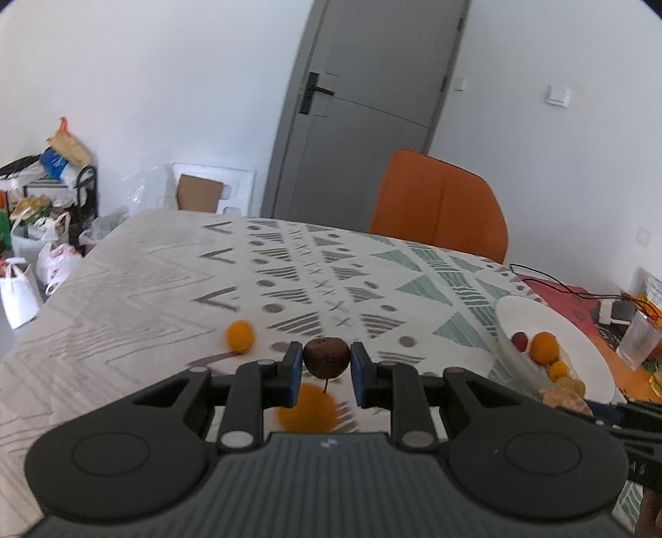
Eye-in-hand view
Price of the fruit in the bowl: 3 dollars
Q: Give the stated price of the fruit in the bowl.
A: 3 dollars
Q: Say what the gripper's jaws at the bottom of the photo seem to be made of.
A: Black plastic
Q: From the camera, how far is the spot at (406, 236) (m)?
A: 0.78 m
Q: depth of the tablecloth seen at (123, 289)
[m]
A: 0.25 m
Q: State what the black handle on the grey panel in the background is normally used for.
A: Opening and closing the door
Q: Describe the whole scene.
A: A black gripper holds a small, round, brown item above a table covered with a patterned cloth. Orange fruits sit on the table, and a white bowl with more round fruits is on the right. Behind the table are an orange-brown chair, a grey door, white walls and a cluster of bags.
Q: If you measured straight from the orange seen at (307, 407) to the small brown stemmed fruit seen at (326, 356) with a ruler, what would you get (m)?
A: 0.06 m
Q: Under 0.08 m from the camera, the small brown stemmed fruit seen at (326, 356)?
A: no
